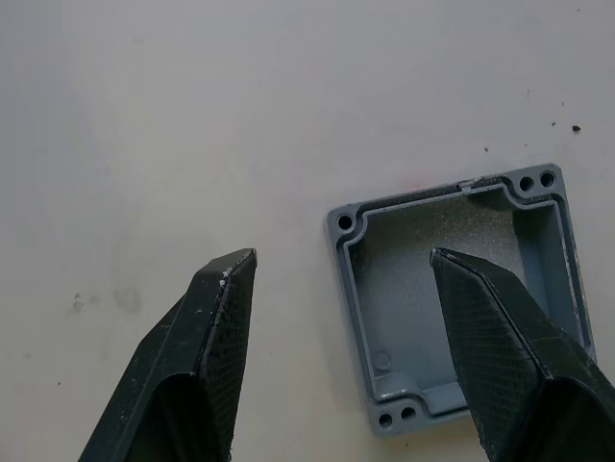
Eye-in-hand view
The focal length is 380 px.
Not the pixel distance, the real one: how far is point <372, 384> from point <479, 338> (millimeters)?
About 55 mm

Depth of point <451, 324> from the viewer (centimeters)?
About 9.1 cm

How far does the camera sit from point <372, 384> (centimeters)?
About 11.9 cm

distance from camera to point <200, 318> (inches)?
About 2.6 in

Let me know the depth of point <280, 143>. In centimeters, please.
About 12.7 cm

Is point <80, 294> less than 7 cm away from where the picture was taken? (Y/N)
N

